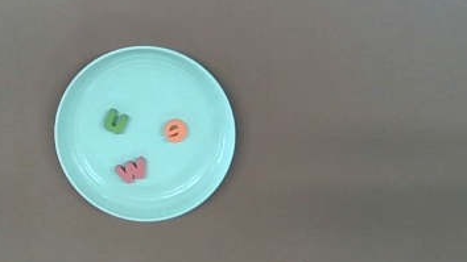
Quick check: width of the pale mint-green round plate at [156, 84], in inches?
7.8 inches
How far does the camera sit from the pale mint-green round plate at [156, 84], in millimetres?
567 millimetres
